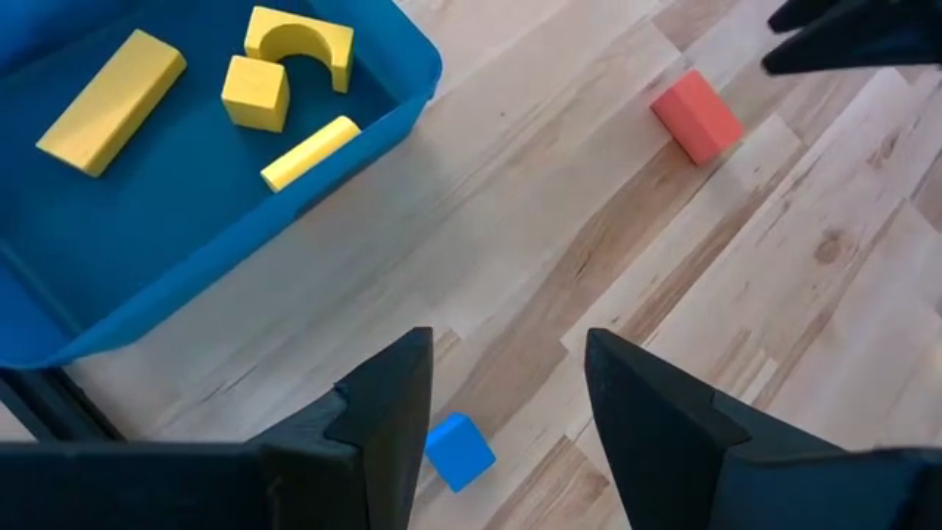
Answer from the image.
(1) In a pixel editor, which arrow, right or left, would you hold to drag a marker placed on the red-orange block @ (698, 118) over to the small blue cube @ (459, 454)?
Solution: left
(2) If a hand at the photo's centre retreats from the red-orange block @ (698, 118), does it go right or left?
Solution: left
